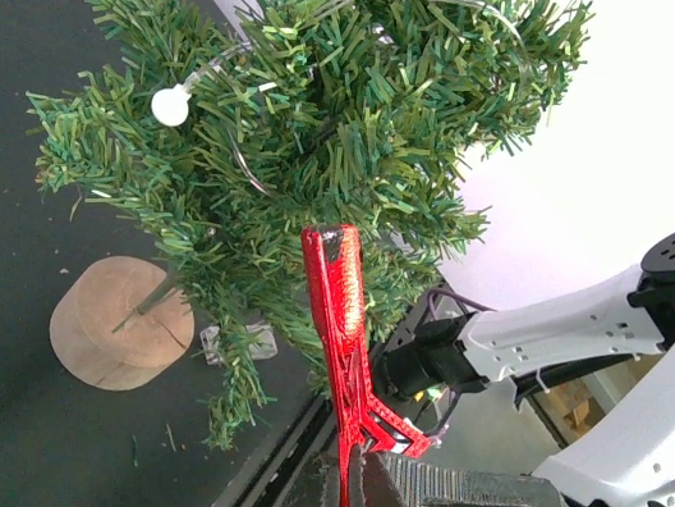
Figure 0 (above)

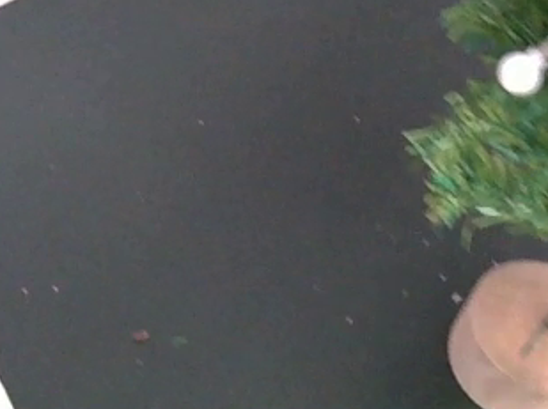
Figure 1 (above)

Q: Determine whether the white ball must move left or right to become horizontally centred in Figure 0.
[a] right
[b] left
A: a
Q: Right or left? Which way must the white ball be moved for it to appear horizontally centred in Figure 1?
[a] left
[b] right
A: a
